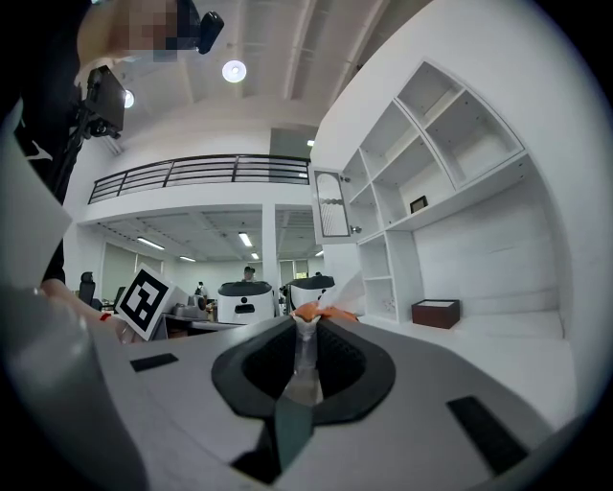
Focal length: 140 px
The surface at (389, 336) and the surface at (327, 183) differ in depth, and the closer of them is the surface at (389, 336).
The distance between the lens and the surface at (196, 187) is 211.3 cm.
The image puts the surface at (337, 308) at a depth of 10.8 cm.
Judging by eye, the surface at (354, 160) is 101.4 cm from the camera.
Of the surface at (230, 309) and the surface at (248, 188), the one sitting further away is the surface at (248, 188).
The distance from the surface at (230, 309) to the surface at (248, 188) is 201.2 cm.
